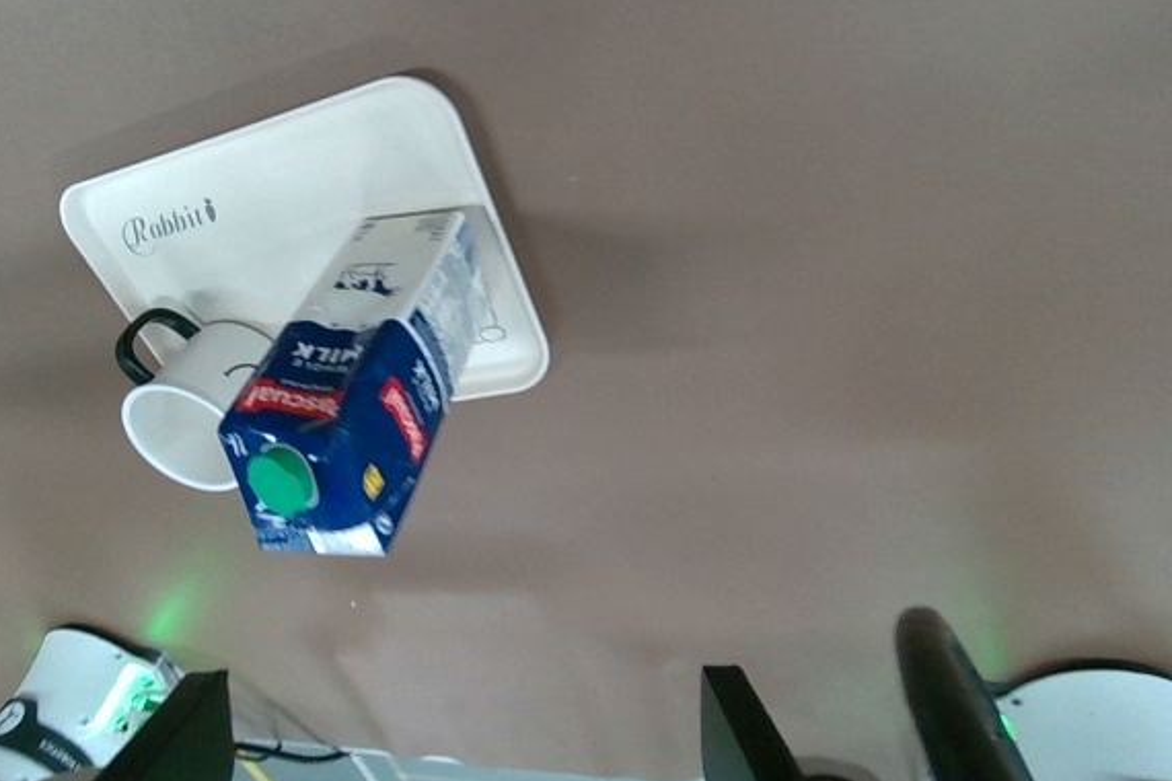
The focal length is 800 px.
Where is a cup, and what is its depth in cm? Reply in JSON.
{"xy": [210, 366], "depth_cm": 53.5}
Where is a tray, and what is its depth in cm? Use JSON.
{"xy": [223, 227], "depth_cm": 53.3}
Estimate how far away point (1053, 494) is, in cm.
51.9
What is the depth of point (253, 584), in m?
0.812
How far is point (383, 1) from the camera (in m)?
0.422
